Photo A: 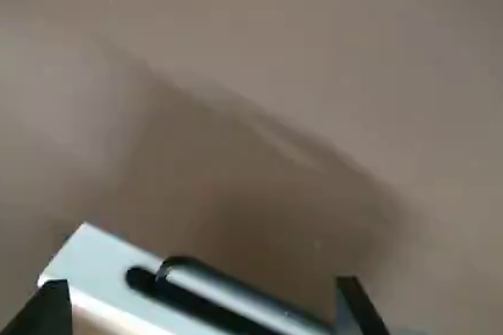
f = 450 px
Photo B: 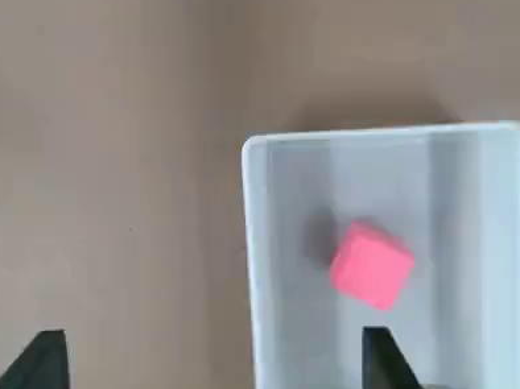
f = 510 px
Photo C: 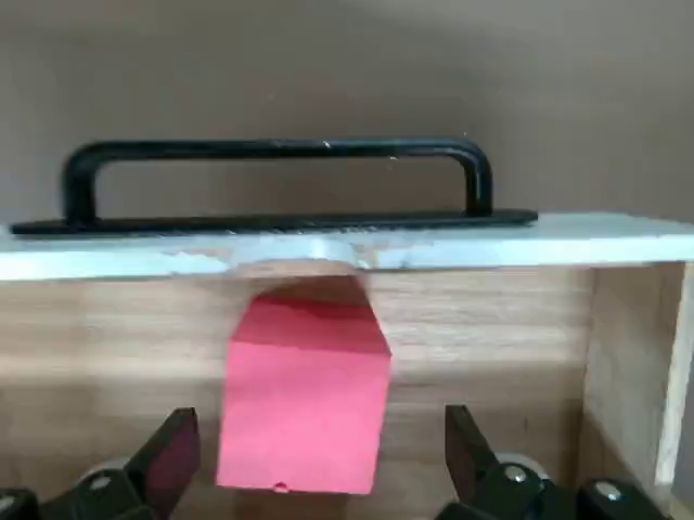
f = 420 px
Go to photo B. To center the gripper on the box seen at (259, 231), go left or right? right
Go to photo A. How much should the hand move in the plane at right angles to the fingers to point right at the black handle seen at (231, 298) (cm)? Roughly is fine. right: 1 cm, then down: 10 cm
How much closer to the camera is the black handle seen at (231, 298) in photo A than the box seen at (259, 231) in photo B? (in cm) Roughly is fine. 14 cm
